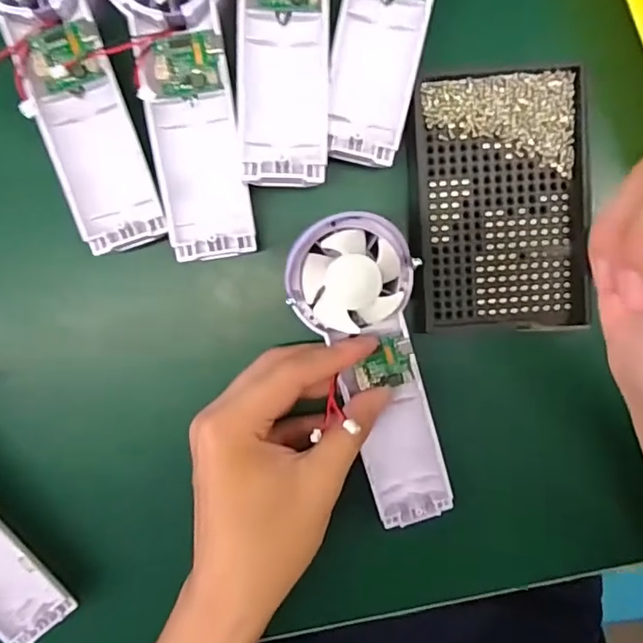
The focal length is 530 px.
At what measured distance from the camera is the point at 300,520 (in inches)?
9.45

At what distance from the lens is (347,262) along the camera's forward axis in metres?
0.246

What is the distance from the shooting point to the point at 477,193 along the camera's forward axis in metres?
0.282

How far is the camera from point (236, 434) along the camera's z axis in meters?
0.231

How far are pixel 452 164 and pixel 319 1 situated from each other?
103mm

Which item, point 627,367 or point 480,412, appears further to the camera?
point 480,412

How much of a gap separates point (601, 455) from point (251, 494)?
0.739 ft

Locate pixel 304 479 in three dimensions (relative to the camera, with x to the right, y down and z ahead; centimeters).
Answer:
(-0.8, 7.3, 24.4)

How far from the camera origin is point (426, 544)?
354mm

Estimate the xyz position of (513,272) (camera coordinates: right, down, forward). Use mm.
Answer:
(105, -27, 286)

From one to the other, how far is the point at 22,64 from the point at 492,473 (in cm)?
36.0

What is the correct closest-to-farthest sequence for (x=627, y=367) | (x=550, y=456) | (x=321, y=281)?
(x=627, y=367) < (x=321, y=281) < (x=550, y=456)

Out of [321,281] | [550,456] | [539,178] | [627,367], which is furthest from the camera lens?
[550,456]

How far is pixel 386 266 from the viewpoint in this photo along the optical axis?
25.1 cm

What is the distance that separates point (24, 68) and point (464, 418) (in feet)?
1.073

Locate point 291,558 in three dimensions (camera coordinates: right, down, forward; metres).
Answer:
(-0.014, 0.109, 0.242)

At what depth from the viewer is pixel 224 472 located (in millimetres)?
231

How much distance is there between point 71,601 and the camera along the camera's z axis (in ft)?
0.940

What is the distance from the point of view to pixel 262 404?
9.40 inches

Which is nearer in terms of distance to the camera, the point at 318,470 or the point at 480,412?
the point at 318,470

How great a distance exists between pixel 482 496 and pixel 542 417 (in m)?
0.067

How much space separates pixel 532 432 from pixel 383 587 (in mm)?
142
